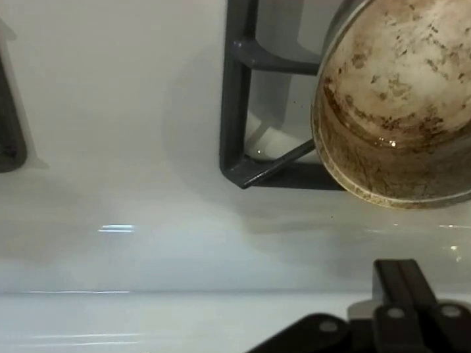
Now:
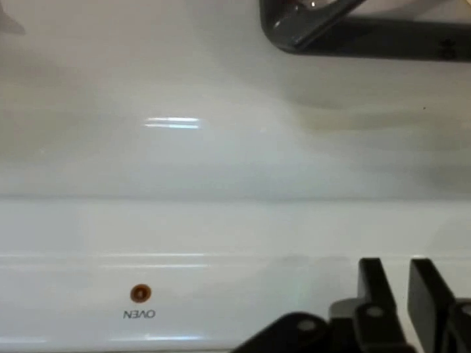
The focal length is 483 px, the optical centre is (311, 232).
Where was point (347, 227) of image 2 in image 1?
[276, 313]
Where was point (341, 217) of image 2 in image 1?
[272, 306]
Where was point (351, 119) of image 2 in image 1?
[281, 226]
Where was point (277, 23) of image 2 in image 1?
[232, 169]
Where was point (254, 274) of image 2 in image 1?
[217, 345]
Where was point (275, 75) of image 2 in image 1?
[228, 197]
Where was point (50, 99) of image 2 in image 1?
[61, 212]
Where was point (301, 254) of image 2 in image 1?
[247, 332]
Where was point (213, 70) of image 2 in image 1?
[184, 193]
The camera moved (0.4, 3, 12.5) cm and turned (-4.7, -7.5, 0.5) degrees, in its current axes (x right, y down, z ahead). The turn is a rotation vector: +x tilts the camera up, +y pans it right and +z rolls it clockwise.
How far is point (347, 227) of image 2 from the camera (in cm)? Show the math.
Match in image 1: (276, 313)
Lens distortion: small
With the camera's turn undone = (276, 313) rotated by (4.7, 7.5, -0.5) degrees = (340, 273)
Shift in y = 273 - 227 = 46 px
Pixels from centre = 273 - 232 = 41 px
Depth = (focal length * move down - pixels from centre * move ahead) / shift = (483 * 3 - 41 * 12.5) / 46 = (1449 - 512.5) / 46 = 936.5 / 46 = 20.4 cm
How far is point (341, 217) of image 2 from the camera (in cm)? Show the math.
Match in image 1: (272, 306)
Lens distortion: small
With the camera's turn undone = (272, 306) rotated by (4.7, 7.5, -0.5) degrees = (336, 266)
Shift in y = 266 - 217 = 49 px
Pixels from centre = 266 - 232 = 34 px
Depth = (focal length * move down - pixels from centre * move ahead) / shift = (483 * 3 - 34 * 12.5) / 49 = (1449 - 425) / 49 = 1024 / 49 = 20.9 cm
